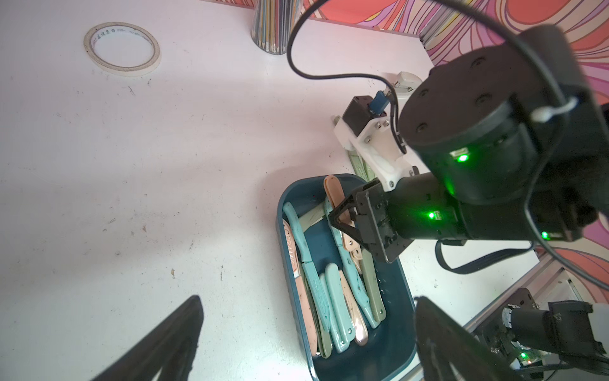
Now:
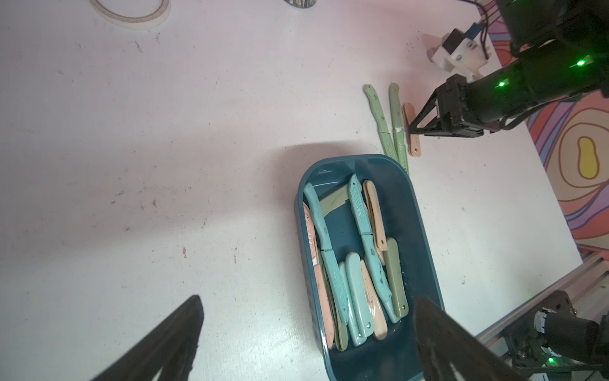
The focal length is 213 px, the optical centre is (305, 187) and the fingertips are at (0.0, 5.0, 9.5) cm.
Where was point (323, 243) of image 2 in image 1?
[303, 256]
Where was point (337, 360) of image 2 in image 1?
[322, 368]
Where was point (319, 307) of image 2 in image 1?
[302, 315]
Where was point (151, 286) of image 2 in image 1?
[140, 308]
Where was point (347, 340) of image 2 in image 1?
[330, 347]
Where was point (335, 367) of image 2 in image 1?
[320, 375]
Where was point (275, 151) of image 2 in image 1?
[257, 176]
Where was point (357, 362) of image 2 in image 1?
[341, 368]
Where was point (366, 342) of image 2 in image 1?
[349, 348]
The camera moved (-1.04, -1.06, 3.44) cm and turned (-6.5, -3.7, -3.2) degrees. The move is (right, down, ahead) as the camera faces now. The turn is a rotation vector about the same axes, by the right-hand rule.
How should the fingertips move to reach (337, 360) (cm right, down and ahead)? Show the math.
Match in image 1: (322, 368)
Lens distortion: small
With the camera's turn undone = (322, 368) rotated by (6.5, 3.7, 3.2) degrees = (325, 332)
Shift in y = 332 - 360 = -28 px
Pixels from centre = 332 - 187 = 145 px
Depth = (focal length * move down - pixels from centre * move ahead) / shift = (213 * (-1.06) - 145 * 3.44) / (-28) = (-225.78 - 498.8) / (-28) = -724.58 / (-28) = 25.9 cm
Right of the camera ≈ 3.9 cm
Down from the camera ≈ 19.7 cm
From the fingertips = (right, down, depth) - fingertips = (3.9, 19.7, 25.9) - (0.0, 5.0, 9.5) = (3.9, 14.7, 16.4) cm
Between the fingers? no
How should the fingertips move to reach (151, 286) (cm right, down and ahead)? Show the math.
Match in image 1: (140, 308)
Lens distortion: small
With the camera's turn undone = (140, 308) rotated by (6.5, 3.7, 3.2) degrees = (163, 265)
Shift in y = 265 - 286 = -21 px
Pixels from centre = 265 - 187 = 78 px
Depth = (focal length * move down - pixels from centre * move ahead) / shift = (213 * (-1.06) - 78 * 3.44) / (-21) = (-225.78 - 268.32) / (-21) = -494.1 / (-21) = 23.5 cm
Right of the camera ≈ -17.0 cm
Down from the camera ≈ 10.3 cm
From the fingertips = (right, down, depth) - fingertips = (-17.0, 10.3, 23.5) - (0.0, 5.0, 9.5) = (-17.0, 5.3, 14.0) cm
Between the fingers? no
